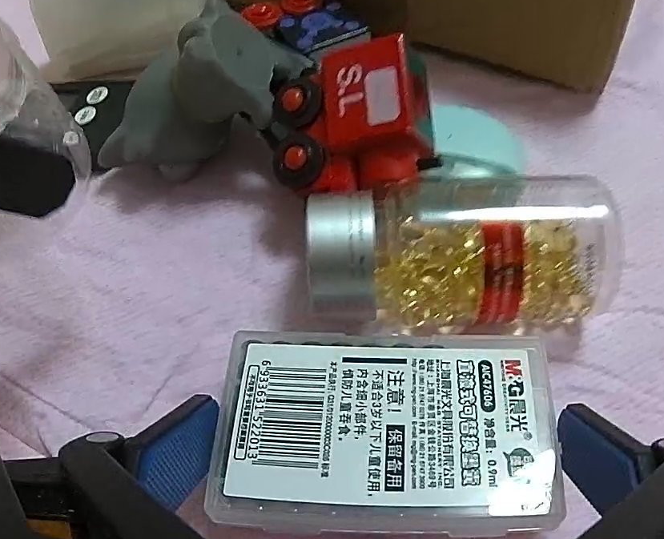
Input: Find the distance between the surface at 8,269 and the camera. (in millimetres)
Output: approx. 213 millimetres
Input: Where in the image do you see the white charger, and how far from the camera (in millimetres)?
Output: no white charger visible
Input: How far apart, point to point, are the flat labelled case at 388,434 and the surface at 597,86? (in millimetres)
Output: approx. 195 millimetres
